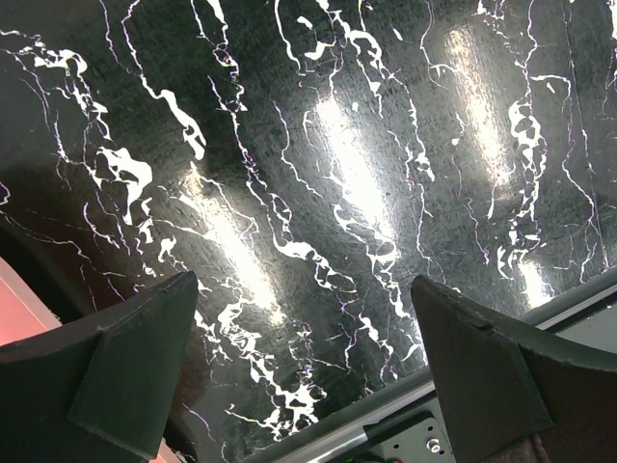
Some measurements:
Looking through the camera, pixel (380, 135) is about 29.6 cm away.
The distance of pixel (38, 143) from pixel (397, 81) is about 26.3 cm.
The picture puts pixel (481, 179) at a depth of 32.3 cm.
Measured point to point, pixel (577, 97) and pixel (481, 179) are 10.4 cm apart.
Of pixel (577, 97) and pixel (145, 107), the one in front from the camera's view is pixel (145, 107).
